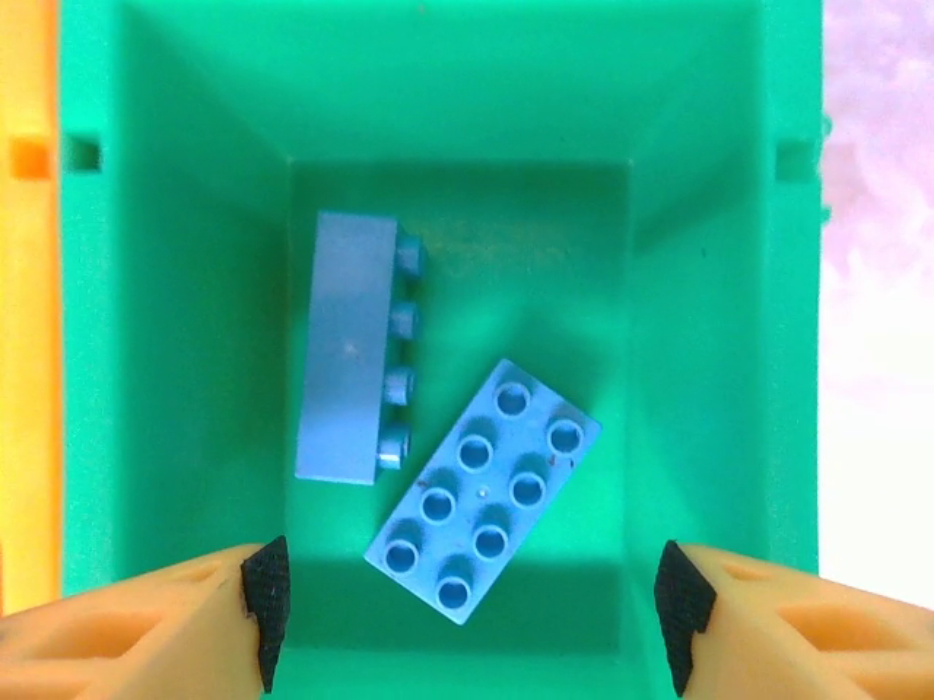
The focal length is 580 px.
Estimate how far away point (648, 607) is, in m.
0.149
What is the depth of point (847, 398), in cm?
16.4
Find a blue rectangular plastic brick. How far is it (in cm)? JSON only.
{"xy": [517, 444], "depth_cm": 14.5}
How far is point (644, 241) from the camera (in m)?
0.153
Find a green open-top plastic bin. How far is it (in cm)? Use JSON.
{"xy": [599, 164], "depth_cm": 16.2}
